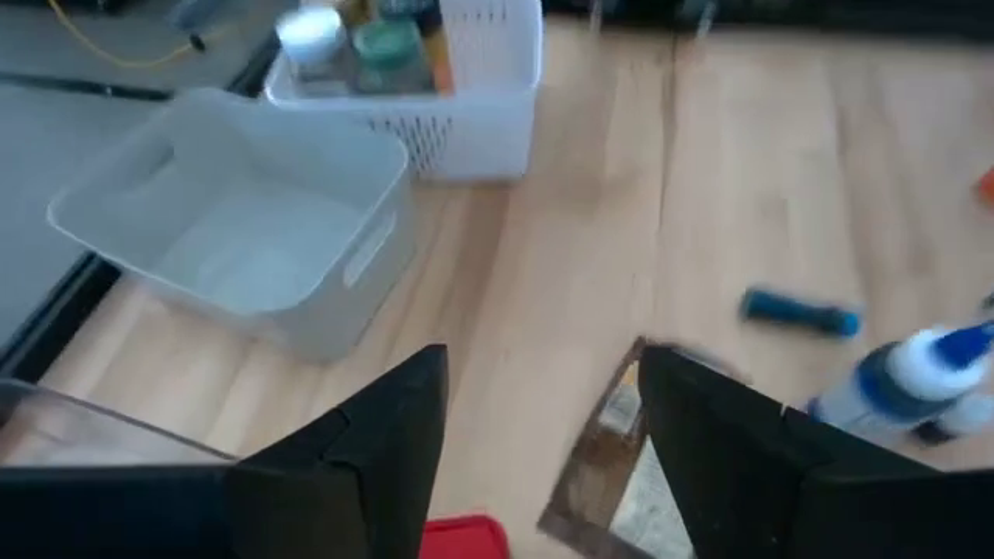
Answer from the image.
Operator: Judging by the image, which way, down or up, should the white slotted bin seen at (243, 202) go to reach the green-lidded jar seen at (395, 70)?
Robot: up
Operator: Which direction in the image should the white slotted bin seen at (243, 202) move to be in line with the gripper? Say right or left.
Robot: right
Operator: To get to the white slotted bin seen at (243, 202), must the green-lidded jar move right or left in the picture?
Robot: left
